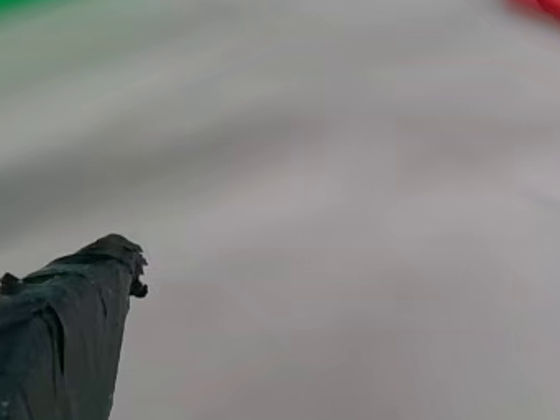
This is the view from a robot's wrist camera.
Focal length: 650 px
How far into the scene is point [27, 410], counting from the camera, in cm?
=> 6.3 centimetres.
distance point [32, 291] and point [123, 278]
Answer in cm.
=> 2.2 centimetres.
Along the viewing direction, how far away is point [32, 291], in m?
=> 0.074 metres.
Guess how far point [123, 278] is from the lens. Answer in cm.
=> 9.6 centimetres.
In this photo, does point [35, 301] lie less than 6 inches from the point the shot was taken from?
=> Yes.
